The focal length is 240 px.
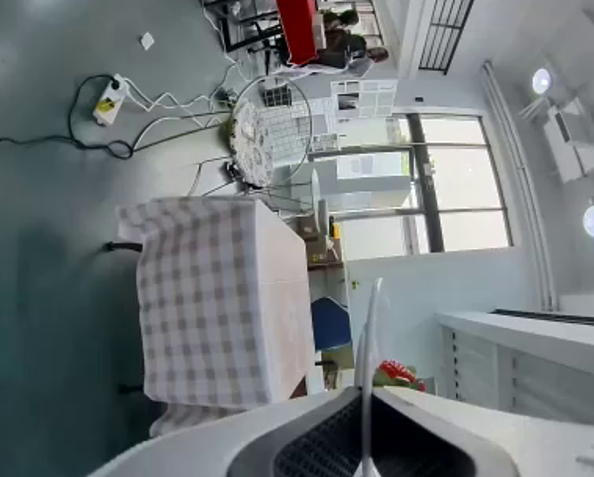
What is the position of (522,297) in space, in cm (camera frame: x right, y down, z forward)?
(434.0, 105.6, 315.3)

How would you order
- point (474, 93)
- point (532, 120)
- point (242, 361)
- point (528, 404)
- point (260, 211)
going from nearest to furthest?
1. point (242, 361)
2. point (260, 211)
3. point (528, 404)
4. point (532, 120)
5. point (474, 93)

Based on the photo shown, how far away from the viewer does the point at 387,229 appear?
4.480 m

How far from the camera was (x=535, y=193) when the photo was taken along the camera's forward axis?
10.458 ft

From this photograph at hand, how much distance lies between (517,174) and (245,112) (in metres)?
5.515

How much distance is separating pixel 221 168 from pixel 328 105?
281.1 centimetres

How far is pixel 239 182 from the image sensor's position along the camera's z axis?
2082mm

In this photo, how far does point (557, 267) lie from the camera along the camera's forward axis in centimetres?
275.8

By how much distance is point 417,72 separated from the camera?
4795 mm

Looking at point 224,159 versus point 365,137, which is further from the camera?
point 365,137

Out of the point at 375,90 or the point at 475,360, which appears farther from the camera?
the point at 375,90

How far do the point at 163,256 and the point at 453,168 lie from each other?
5.522m

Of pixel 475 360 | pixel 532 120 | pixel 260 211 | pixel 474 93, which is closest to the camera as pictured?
pixel 260 211

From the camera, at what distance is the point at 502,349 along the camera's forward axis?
68.28 inches

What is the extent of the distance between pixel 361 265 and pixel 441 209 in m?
2.128

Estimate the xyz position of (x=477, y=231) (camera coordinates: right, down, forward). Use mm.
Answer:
(3701, -258, 4013)

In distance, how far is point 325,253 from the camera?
12.168ft

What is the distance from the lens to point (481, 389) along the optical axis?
2265 millimetres

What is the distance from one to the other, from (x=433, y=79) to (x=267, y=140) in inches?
230.60

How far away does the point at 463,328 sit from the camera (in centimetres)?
252.3

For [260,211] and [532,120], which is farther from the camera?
[532,120]

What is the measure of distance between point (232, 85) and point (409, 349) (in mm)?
4479

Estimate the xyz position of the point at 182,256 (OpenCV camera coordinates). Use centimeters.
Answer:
(-34.4, 4.7, 71.5)
